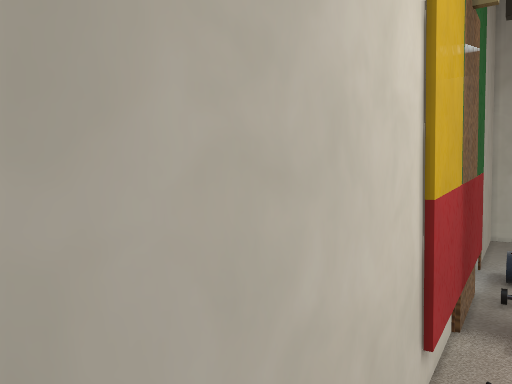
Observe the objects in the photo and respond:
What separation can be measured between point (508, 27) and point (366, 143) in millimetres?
5002

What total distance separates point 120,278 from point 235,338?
275mm

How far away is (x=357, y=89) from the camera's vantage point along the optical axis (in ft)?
3.787

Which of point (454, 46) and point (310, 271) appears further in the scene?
point (454, 46)

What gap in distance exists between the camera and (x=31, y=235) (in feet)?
1.338

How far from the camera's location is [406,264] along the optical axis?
1.673 meters

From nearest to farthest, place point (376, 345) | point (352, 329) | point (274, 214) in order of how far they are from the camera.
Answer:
point (274, 214), point (352, 329), point (376, 345)

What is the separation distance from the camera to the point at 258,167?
0.745 meters

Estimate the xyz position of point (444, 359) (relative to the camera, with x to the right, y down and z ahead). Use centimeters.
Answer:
(105.2, 93.5, 237.2)

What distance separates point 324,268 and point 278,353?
25.0 cm

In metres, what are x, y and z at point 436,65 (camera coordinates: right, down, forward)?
(0.774, -0.542, 1.822)

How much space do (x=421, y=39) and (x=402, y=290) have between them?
1042mm

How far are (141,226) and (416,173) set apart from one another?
1499 mm

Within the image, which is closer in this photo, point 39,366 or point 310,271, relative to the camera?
point 39,366

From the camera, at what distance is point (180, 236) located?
0.583m

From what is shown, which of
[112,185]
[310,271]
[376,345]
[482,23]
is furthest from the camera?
[482,23]

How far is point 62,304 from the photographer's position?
1.434 ft

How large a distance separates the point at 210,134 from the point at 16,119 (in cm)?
28.4

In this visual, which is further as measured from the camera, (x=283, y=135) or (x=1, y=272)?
(x=283, y=135)

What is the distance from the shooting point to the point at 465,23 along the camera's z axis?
2.546 metres

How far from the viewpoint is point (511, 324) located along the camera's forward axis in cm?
281.6

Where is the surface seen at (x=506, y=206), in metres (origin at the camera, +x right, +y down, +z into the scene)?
(3.077, 0.178, 5.222)

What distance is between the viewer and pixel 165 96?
1.811ft
